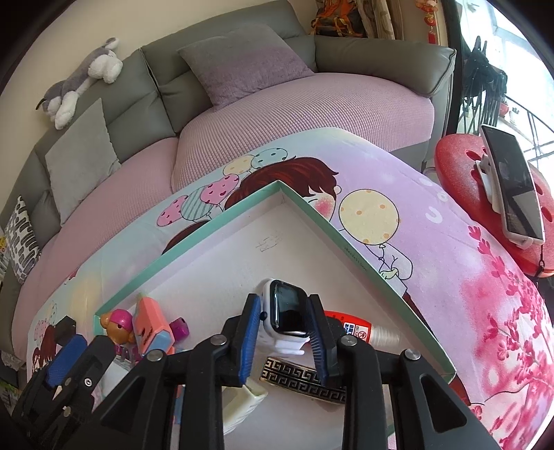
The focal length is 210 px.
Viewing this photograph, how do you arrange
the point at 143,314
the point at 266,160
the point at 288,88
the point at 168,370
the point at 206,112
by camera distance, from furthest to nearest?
the point at 206,112 → the point at 288,88 → the point at 266,160 → the point at 143,314 → the point at 168,370

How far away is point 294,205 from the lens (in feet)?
0.703

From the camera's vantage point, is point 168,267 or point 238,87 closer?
point 168,267

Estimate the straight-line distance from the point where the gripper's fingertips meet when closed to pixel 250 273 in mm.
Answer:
73

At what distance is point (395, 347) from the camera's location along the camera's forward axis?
4.54 inches

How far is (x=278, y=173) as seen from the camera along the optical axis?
268 mm

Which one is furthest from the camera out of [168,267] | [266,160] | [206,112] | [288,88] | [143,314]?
[206,112]

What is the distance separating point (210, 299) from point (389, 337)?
156 mm

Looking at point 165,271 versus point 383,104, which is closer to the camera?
point 165,271

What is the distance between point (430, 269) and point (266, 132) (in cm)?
39.0

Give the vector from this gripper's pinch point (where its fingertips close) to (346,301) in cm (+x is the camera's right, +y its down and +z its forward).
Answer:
(5.0, 0.8, 2.9)

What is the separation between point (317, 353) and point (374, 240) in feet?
0.419

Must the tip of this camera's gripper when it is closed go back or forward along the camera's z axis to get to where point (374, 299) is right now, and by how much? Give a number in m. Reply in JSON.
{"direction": "forward", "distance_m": 0.022}

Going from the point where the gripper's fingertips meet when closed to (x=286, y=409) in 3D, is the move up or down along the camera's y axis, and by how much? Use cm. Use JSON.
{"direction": "down", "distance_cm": 8.4}

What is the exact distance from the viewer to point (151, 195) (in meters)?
0.407

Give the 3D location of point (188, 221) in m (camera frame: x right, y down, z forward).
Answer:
(-0.126, -0.032, 0.269)

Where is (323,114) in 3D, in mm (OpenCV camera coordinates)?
(95, -290, 406)

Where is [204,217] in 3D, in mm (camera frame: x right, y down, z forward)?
(-100, -35, 264)

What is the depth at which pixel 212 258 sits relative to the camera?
8.53 inches

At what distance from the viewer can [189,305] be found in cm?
19.2

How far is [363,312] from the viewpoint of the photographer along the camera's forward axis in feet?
0.488

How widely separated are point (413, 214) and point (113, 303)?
0.350 m

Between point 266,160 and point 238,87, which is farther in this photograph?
point 238,87

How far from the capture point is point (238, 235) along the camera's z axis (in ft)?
0.736

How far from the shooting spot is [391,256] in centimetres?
16.3

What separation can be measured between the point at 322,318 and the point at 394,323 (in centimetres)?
7.9
